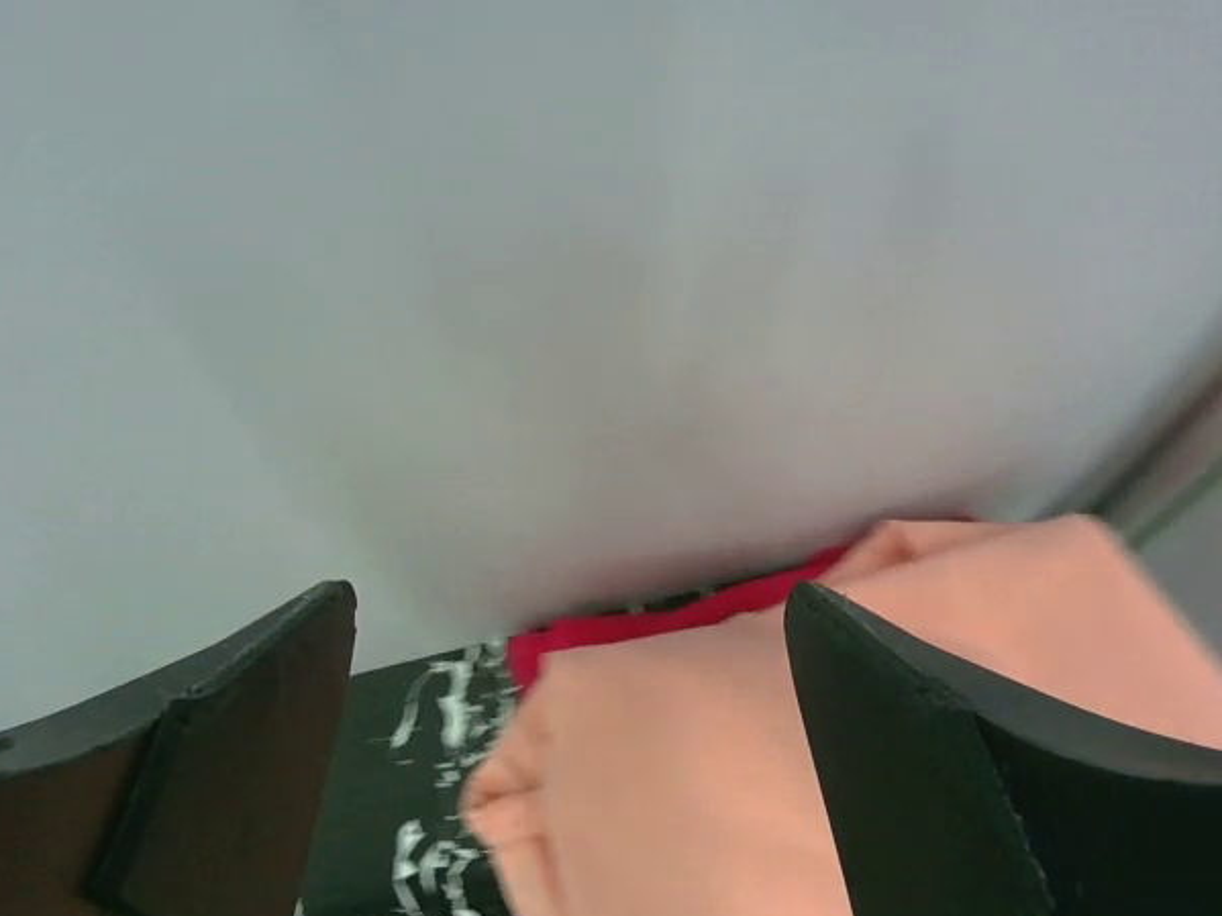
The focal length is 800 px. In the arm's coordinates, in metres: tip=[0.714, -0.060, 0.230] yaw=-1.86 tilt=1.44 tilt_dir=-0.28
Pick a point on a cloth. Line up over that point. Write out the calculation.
Cloth: pixel (643, 804)
Spot straight below the gripper: (618, 791)
Offset right in the image: about 0.008 m
Offset up in the image: about -0.005 m
Image right, in the arm's axes = (cos(yaw), sin(yaw)) = (cos(-1.86), sin(-1.86)) = (-0.285, -0.958)
Image up, in the arm's axes = (-sin(yaw), cos(yaw)) = (0.958, -0.285)
Move = offset right * image right + offset up * image up = 0.008 * (-0.285, -0.958) + (-0.005) * (0.958, -0.285) = (-0.007, -0.006) m
New position = tip + move = (0.714, -0.060) + (-0.007, -0.006) = (0.707, -0.066) m
Distance to move = sqrt((-0.007)^2 + (-0.006)^2) = 0.009 m
Lined up already (within 0.02 m)? 0.009 < 0.02, so yes
